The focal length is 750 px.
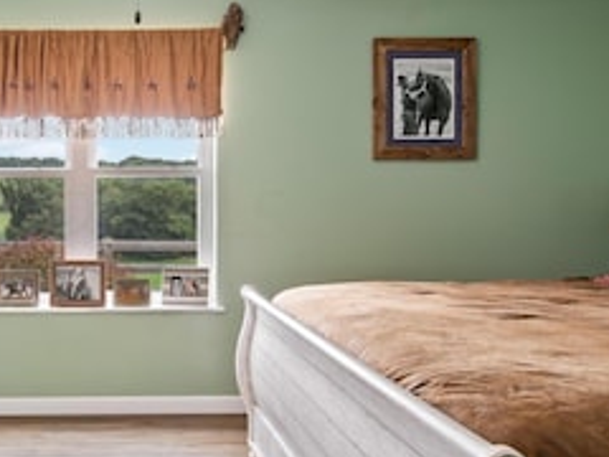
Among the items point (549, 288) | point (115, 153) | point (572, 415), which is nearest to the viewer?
point (572, 415)

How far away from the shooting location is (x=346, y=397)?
1999 mm

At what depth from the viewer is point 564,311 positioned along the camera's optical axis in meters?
2.61

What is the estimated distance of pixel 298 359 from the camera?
8.16 ft

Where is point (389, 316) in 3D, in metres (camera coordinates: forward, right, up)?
(2.34, 0.23, -0.26)

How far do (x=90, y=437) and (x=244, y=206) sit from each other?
4.61ft

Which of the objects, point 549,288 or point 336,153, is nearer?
point 549,288

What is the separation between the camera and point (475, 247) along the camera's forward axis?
426 centimetres

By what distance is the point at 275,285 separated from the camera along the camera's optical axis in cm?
403

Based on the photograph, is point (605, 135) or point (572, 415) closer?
point (572, 415)

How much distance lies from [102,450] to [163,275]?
3.35 feet

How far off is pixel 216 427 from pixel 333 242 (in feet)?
3.73

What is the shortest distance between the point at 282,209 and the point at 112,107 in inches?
40.7

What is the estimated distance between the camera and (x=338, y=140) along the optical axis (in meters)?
4.06

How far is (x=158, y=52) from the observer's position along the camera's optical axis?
373 cm

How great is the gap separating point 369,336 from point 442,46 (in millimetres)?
2441

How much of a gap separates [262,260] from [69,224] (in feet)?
3.42

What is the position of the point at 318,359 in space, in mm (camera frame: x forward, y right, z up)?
(2252, 22, -379)

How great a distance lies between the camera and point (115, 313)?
3.80m

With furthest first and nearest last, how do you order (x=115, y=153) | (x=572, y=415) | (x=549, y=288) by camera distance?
1. (x=115, y=153)
2. (x=549, y=288)
3. (x=572, y=415)

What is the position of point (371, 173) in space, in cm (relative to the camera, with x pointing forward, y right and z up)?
(412, 31, 29)

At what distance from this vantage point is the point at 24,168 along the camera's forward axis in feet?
12.3

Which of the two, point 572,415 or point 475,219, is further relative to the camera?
point 475,219
